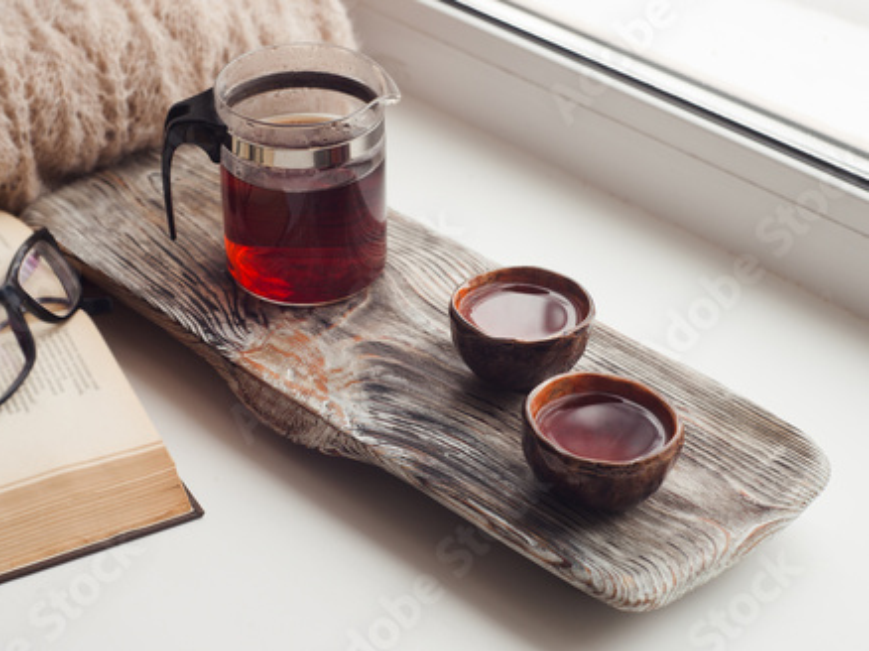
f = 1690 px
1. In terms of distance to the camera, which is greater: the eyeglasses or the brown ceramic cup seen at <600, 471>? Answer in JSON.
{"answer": "eyeglasses"}
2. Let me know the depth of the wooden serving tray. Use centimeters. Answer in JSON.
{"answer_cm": 80.1}
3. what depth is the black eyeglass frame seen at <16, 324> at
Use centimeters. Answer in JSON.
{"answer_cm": 83.8}
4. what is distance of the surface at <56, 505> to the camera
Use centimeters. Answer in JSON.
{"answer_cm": 76.0}
